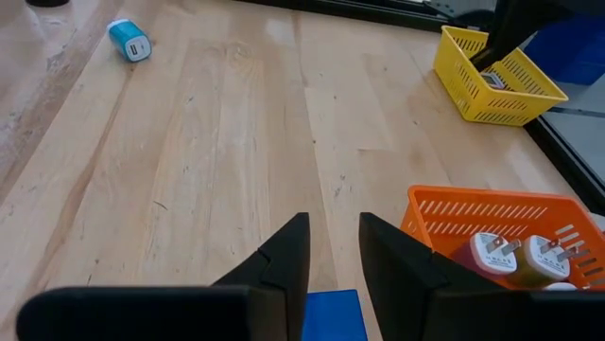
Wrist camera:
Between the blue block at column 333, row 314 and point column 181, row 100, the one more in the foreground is the blue block at column 333, row 314.
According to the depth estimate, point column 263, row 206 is 25.6 centimeters from the camera.
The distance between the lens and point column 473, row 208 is 24.3 centimeters.
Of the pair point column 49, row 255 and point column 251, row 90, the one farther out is point column 251, row 90.
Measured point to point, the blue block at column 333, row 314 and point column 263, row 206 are 10.1 centimeters apart.
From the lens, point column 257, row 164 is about 28.3 centimeters away.
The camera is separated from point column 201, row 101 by 32.1 centimeters.
